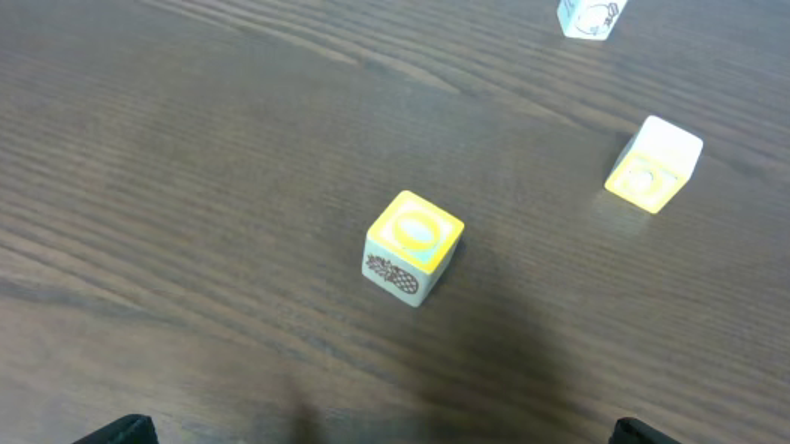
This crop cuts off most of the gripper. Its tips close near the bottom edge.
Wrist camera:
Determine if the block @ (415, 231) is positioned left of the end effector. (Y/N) N.
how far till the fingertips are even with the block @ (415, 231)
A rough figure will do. 11 centimetres.
